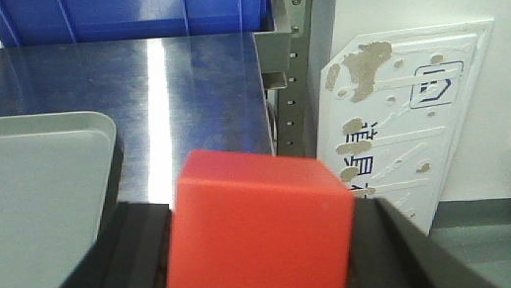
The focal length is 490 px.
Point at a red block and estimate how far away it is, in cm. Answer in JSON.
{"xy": [262, 223], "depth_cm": 8.9}
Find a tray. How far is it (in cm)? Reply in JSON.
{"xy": [20, 181], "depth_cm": 41.9}
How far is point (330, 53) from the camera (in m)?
0.87
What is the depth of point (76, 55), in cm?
55.8
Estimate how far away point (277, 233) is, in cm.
8.9
